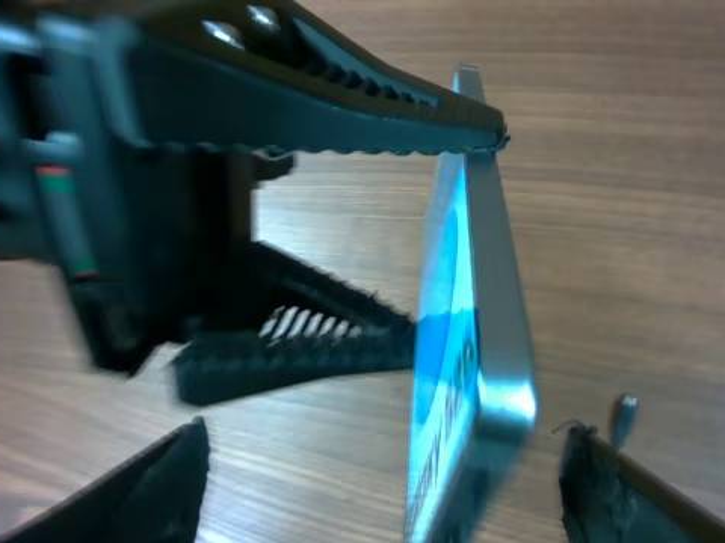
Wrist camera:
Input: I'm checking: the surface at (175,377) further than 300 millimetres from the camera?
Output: no
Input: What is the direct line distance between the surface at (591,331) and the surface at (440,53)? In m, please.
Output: 0.317 metres
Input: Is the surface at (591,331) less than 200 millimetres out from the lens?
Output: no
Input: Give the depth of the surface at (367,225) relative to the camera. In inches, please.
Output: 18.8 inches
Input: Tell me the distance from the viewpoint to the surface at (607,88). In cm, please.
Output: 44.8 centimetres
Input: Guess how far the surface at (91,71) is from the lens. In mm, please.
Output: 99 millimetres
